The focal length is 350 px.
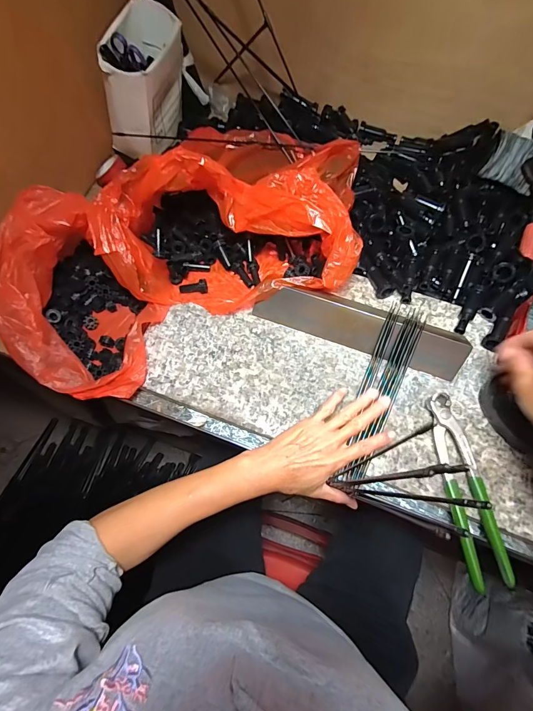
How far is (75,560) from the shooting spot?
30.2 cm

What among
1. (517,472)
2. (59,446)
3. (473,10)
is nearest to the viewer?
(517,472)

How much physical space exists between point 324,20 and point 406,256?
38.3cm

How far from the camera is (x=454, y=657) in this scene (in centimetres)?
90.0

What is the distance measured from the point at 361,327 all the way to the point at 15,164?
1.687 feet

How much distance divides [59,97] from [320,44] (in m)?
0.403

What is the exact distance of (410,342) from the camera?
42.7 centimetres

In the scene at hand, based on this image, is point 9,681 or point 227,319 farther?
point 227,319

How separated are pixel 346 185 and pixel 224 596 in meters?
0.524

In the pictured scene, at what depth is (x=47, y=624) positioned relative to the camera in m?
0.243

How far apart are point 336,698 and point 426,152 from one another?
0.720m

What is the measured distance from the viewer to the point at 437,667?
0.913 meters

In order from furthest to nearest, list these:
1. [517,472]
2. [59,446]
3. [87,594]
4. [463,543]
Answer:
[59,446], [517,472], [463,543], [87,594]

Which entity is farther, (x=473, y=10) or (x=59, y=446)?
(x=59, y=446)

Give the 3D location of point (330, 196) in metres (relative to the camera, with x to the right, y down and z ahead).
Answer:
(0.077, -0.190, 0.433)

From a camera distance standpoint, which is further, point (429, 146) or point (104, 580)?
point (429, 146)

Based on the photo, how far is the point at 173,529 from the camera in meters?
0.352

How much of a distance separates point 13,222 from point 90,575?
0.396 m

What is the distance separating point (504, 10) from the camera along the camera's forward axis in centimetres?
48.1

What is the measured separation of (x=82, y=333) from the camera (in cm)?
48.6

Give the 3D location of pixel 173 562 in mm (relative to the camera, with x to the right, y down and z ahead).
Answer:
(-147, 330, 536)

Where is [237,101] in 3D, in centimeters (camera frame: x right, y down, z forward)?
(-5.4, -46.2, 66.5)

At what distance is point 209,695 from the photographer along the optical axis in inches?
7.90
